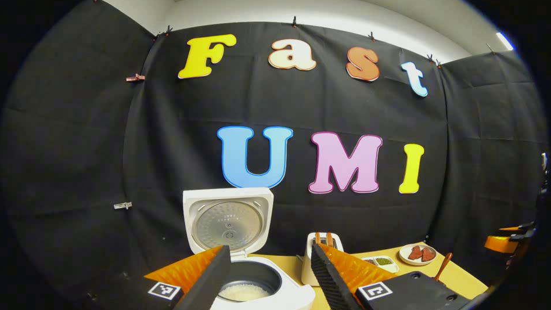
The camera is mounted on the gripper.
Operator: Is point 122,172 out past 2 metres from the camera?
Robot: no
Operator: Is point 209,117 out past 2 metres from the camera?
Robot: no
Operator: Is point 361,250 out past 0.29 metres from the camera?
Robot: yes
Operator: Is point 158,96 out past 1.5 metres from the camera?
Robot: no
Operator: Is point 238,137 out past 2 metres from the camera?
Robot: no
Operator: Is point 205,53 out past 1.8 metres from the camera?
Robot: no
